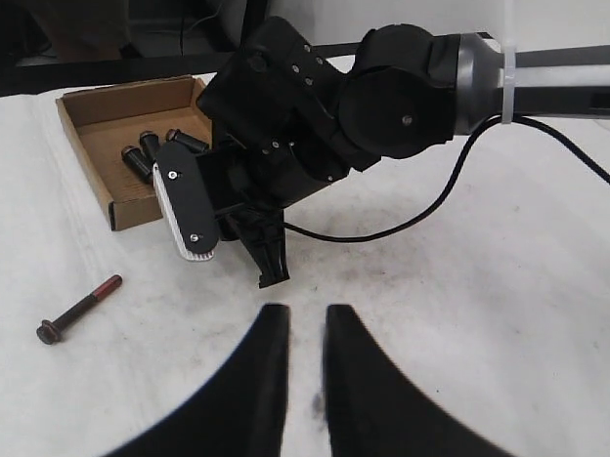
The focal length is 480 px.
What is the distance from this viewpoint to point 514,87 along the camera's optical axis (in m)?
0.270

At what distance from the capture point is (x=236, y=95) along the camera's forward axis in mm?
288

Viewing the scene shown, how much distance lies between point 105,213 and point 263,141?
0.203m

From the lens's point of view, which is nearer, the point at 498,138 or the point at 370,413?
the point at 370,413

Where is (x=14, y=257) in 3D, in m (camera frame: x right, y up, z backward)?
(-0.241, -0.024, -0.404)

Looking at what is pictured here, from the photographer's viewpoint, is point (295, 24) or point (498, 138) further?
point (295, 24)

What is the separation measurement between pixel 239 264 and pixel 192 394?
0.410ft

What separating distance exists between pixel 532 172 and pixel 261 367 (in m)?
0.658

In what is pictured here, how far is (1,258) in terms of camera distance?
0.401m

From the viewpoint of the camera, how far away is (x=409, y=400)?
7.7 cm

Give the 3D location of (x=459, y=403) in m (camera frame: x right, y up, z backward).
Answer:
(0.131, -0.148, -0.419)

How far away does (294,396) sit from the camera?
1.273ft

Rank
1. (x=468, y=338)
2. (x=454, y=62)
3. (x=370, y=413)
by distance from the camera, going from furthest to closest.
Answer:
1. (x=468, y=338)
2. (x=454, y=62)
3. (x=370, y=413)

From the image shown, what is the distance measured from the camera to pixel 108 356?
0.372m

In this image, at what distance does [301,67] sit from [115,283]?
24.2 cm

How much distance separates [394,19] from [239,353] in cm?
110.9

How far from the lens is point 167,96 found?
0.535m

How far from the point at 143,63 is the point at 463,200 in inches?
17.06

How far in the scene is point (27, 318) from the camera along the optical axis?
37.6cm

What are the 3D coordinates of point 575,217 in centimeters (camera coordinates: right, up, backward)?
(34.0, 1.5, -61.5)

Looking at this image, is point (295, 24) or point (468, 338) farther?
point (295, 24)

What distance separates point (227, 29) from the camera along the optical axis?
68.68 inches

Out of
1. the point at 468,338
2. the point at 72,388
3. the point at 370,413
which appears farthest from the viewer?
the point at 468,338
